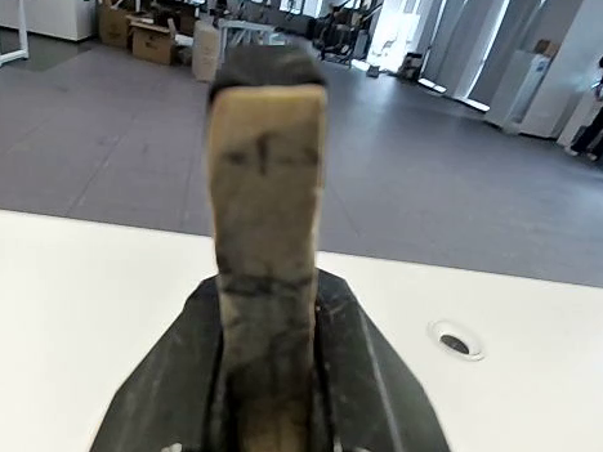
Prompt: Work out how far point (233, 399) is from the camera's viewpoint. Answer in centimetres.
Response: 6.2 centimetres

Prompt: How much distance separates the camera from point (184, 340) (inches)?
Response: 2.4 inches

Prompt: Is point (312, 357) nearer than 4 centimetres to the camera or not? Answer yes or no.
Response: no

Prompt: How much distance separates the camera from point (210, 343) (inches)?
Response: 2.4 inches

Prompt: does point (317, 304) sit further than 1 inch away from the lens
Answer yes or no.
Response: yes

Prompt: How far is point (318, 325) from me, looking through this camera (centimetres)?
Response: 6.6 centimetres

